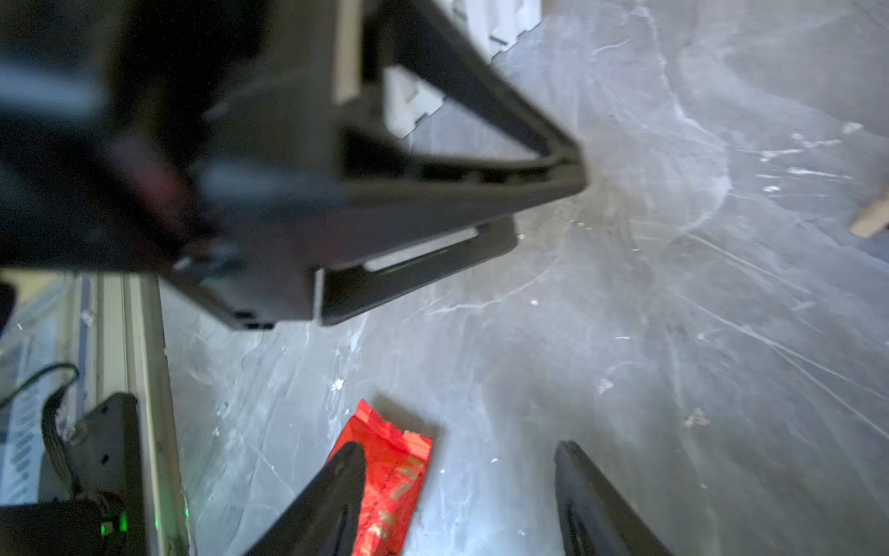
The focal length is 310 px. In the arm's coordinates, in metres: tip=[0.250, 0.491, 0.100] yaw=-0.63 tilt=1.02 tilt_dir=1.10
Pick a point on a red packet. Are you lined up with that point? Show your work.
Red packet: pixel (396, 452)
Where the gripper would land if lowered straight down: (497, 467)
Offset right in the picture: about -0.056 m
Offset up in the picture: about 0.007 m
Picture right, in the arm's axes = (cos(yaw), sin(yaw)) = (cos(-0.63), sin(-0.63)) = (0.808, -0.589)
Picture up, in the arm's axes = (-sin(yaw), cos(yaw)) = (0.589, 0.808)
Move = offset right * picture right + offset up * picture up = -0.056 * (0.808, -0.589) + 0.007 * (0.589, 0.808) = (-0.041, 0.039) m
Target = tip + move = (0.250, 0.491) + (-0.041, 0.039) = (0.209, 0.530) m
Length of the move = sqrt((-0.041)^2 + 0.039^2) = 0.057 m
Lined up (within 0.02 m)? 0.057 >= 0.02, so no
